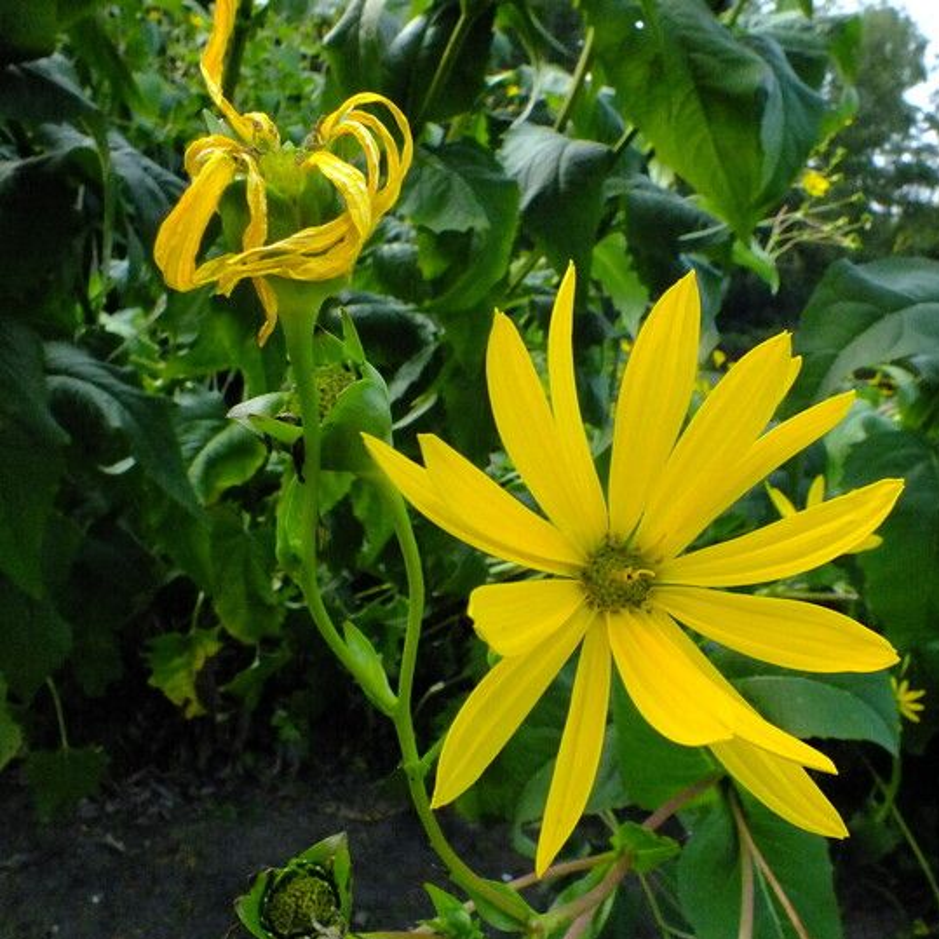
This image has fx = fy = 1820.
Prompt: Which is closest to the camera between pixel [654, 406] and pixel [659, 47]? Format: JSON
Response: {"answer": "pixel [654, 406]"}

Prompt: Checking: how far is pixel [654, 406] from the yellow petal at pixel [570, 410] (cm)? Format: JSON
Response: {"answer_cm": 1.1}

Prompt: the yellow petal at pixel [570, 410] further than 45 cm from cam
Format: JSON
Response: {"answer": false}

